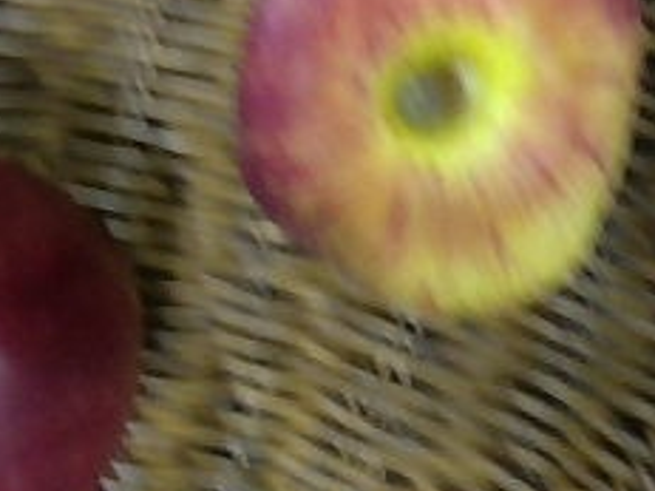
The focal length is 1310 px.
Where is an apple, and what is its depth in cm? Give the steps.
Location: (446, 32)
Opposite edges: (244, 41), (626, 137)
Size in the image = sqrt((626 - 244)**2 + (137 - 41)**2) = 394 px
Physical size ~ 6.3 cm
Distance = focal length * physical size / size in the image = 1310 * 6.3 / 394 = 20.9 cm
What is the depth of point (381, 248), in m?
0.203
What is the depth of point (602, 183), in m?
0.206
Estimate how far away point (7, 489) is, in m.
0.207
